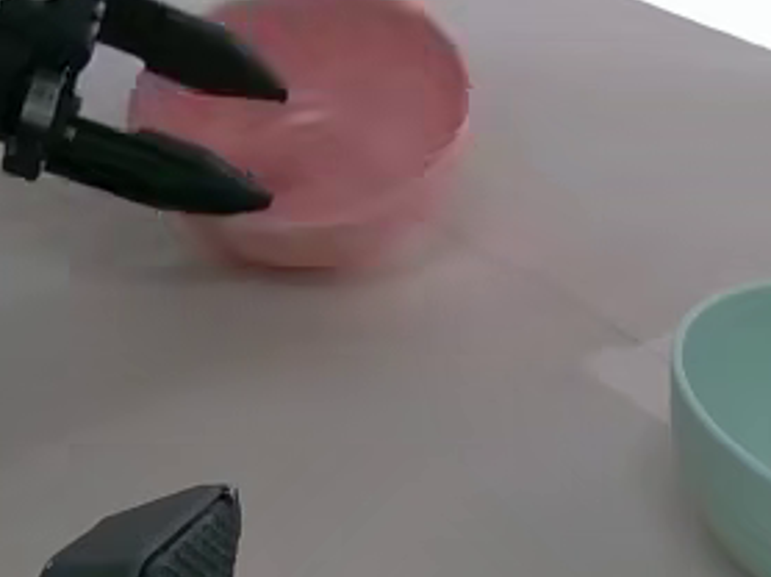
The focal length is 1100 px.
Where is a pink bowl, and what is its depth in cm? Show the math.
Location: (348, 156)
Edges: (156, 127), (461, 127)
Span in the image = 461 - 156 = 305 px
True span ≈ 12.2 cm
Depth = focal length · true span / span in the image = 1100 · 12.2 / 305 = 44.0 cm
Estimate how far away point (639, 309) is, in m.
0.422
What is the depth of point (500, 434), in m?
0.345
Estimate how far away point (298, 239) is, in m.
0.400
